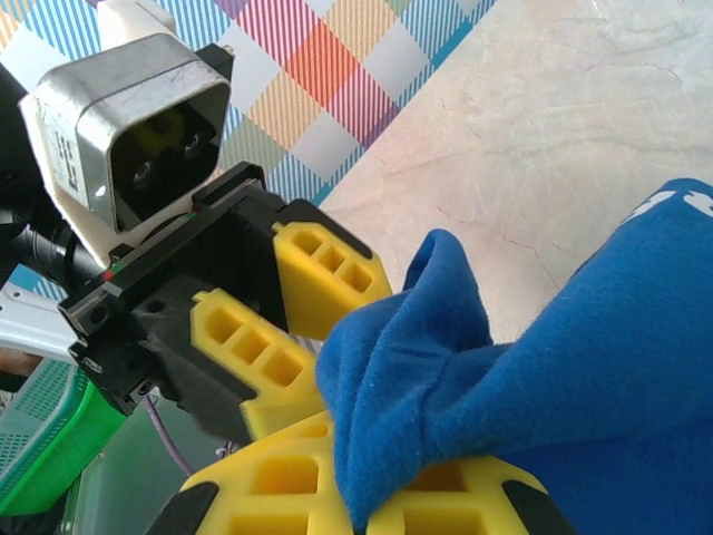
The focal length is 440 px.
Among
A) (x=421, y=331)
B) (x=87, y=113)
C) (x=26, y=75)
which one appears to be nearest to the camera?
(x=421, y=331)

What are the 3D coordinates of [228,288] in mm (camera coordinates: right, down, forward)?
(-51, 8, 182)

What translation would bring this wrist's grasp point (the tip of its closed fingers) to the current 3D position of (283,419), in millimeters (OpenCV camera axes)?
(-21, 9, 34)

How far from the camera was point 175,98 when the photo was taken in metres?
0.111

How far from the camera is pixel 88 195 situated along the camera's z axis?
0.128m

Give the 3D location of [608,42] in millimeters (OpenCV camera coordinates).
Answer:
(263, -231, 443)

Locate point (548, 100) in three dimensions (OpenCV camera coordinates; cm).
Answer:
(20.9, -17.8, 46.0)

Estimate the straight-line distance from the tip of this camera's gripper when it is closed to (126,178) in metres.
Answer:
0.092

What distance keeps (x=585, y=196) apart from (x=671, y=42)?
6.54 inches

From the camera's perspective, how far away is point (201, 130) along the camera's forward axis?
13.2cm

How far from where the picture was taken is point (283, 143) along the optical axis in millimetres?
686

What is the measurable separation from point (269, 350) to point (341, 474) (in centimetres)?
7.6

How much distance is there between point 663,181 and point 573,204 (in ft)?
0.217

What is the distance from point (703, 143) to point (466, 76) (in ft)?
1.082

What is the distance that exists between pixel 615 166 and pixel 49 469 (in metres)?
0.952

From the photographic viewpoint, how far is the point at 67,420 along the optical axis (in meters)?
0.717

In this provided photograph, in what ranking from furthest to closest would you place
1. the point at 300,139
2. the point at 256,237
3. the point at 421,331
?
the point at 300,139 > the point at 256,237 > the point at 421,331

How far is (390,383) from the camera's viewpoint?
0.228 ft

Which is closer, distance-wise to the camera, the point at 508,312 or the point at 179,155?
the point at 179,155

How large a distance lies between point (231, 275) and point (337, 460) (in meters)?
0.126

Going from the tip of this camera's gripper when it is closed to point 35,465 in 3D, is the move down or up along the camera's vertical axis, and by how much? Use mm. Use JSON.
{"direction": "down", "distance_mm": 296}

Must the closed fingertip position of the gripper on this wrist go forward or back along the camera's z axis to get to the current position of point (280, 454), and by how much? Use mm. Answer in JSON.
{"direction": "back", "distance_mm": 21}

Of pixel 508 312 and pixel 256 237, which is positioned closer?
pixel 256 237

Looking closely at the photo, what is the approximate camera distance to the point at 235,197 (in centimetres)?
17.6

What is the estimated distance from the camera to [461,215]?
46.7 cm

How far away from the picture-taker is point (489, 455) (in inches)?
2.72

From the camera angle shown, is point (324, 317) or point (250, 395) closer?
point (250, 395)
